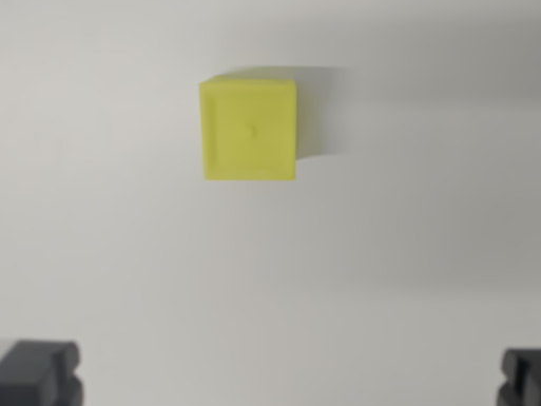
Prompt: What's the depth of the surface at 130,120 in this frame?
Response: about 14.1 inches

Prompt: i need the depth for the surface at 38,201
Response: about 14.8 inches

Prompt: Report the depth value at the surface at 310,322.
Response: about 15.4 inches

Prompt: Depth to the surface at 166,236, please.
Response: about 14.9 inches

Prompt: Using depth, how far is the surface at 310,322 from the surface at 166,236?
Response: about 4.8 inches

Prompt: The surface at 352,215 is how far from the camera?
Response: about 14.6 inches

